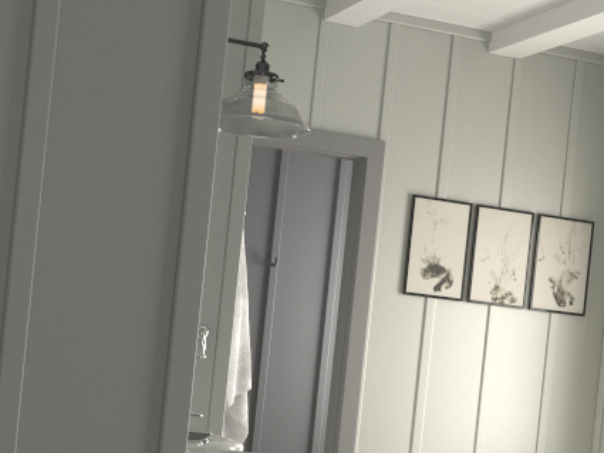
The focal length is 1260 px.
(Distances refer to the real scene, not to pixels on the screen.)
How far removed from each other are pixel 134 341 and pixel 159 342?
0.05 metres

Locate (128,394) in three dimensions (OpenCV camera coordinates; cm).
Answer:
(-34, 33, 245)

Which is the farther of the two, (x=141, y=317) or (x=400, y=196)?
(x=400, y=196)

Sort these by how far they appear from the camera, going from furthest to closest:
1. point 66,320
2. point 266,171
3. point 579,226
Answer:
point 266,171
point 579,226
point 66,320

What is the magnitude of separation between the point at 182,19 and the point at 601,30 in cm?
344

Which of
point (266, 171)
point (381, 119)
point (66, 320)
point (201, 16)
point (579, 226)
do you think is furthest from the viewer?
point (266, 171)

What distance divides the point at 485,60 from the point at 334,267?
1.60m

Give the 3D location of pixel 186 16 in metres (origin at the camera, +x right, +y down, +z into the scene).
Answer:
(-0.23, -0.42, 2.55)

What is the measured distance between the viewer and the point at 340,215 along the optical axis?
720 cm

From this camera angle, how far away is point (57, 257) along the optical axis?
2410 mm

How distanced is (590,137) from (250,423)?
2.33m

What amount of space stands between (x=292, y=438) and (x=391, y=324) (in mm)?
1467

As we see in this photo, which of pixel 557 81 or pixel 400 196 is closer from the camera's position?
pixel 400 196

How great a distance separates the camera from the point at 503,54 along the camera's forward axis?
6133mm

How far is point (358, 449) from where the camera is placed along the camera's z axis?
5.74 metres

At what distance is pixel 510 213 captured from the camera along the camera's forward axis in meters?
6.11

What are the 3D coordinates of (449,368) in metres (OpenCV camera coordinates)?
(0.69, 0.67, 5.95)

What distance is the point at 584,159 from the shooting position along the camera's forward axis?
6314 mm

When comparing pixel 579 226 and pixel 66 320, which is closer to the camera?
pixel 66 320

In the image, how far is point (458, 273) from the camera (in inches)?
235

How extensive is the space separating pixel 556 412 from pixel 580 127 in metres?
1.38

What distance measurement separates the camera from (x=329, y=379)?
7133mm

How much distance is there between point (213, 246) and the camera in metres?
4.42
